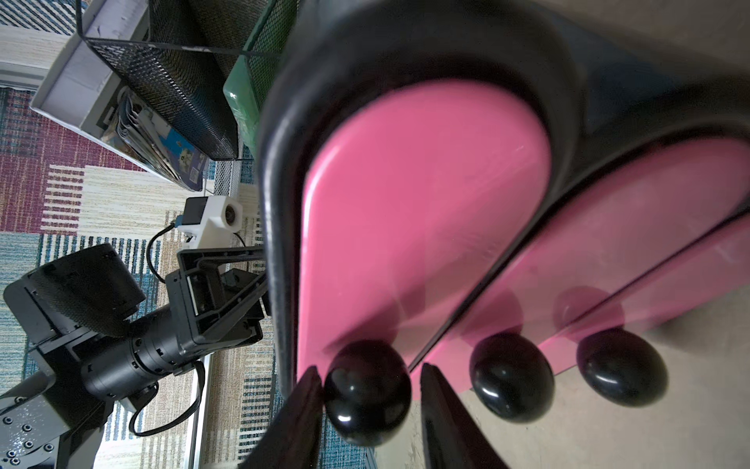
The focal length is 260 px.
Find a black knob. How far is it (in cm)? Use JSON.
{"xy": [368, 383], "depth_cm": 8.3}
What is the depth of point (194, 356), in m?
0.222
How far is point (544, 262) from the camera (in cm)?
7.6
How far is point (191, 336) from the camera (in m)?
0.185
